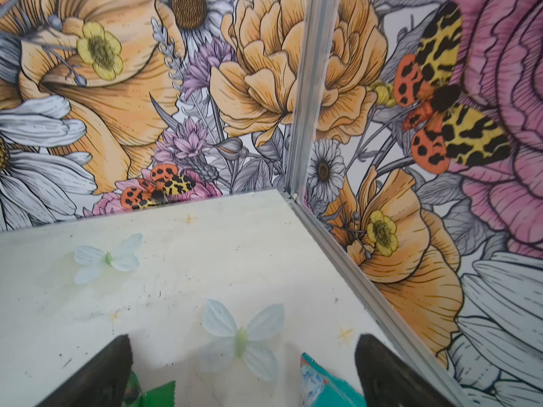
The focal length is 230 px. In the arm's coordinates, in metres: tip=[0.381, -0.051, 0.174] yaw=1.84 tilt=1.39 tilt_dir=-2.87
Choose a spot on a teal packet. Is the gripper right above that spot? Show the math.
Teal packet: at (334, 393)
Spot straight below the gripper: below the picture
Gap right in the picture ≈ 0.073 m
Gap up in the picture ≈ 0.025 m
Picture right, in the arm's axes = (cos(yaw), sin(yaw)) = (cos(1.84), sin(1.84)) = (-0.266, 0.964)
Picture up, in the arm's axes = (-sin(yaw), cos(yaw)) = (-0.964, -0.266)
Move = gap right × picture right + gap up × picture up = 0.073 × (-0.266, 0.964) + 0.025 × (-0.964, -0.266) = (-0.044, 0.064) m
New position = tip + move = (0.381, -0.051) + (-0.044, 0.064) = (0.337, 0.013) m
Distance to move = √((-0.044)² + 0.064²) = 0.078 m
Lined up (within 0.02 m)? 0.078 ≥ 0.02, so no
